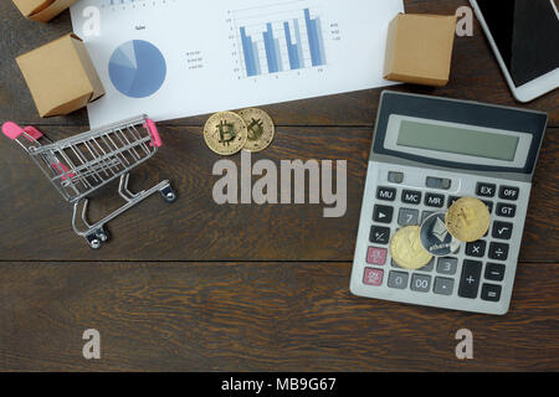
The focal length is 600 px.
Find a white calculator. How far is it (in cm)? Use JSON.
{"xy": [437, 179], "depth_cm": 56.6}
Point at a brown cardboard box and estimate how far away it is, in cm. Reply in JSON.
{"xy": [61, 76], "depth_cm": 55.2}
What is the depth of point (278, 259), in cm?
59.3
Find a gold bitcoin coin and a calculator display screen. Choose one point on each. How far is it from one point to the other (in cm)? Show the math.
Gold bitcoin coin: at (467, 220), depth ≈ 49.9 cm
Calculator display screen: at (457, 140), depth ≈ 56.4 cm
Offset across the image ≈ 7.3 cm
Depth offset = 56.4 − 49.9 = 6.5 cm
Total distance = √(offset across the image² + depth offset²) = √(7.3² + 6.5²) = 9.8 cm
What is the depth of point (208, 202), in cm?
59.4
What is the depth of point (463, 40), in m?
0.58
